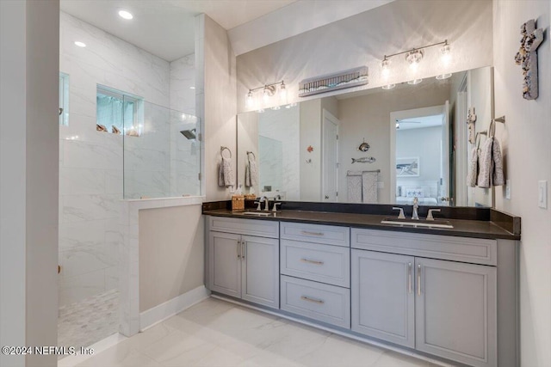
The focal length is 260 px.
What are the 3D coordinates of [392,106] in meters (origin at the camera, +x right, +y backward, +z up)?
(1.07, -2.40, 0.71)

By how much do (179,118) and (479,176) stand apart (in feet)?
8.76

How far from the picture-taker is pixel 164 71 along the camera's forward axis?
3.86 metres

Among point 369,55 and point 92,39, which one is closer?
point 369,55

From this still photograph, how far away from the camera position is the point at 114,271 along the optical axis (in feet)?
10.2

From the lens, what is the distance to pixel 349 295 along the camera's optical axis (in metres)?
1.99

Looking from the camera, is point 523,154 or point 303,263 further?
point 303,263

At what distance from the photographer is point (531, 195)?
4.27 ft

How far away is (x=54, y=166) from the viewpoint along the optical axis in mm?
791

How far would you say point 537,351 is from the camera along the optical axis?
4.00ft

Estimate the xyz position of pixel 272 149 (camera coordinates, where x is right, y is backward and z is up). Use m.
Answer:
(-0.04, -3.09, 0.41)

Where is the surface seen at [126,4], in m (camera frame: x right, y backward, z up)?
(-1.53, -2.68, 1.83)

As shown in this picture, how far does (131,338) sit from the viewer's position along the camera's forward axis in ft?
6.83

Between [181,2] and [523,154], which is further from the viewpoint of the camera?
[181,2]

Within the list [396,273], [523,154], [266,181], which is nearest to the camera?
[523,154]

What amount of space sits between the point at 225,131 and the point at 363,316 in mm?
2362

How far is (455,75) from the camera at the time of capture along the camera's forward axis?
2121 mm

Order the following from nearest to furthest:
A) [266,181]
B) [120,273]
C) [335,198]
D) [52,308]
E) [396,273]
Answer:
[52,308] → [396,273] → [120,273] → [335,198] → [266,181]

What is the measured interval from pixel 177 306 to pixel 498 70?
3266 millimetres

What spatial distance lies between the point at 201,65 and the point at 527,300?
321 centimetres

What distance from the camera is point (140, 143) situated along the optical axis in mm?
2398

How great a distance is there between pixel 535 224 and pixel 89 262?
3.78m

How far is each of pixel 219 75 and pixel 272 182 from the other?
4.58 ft
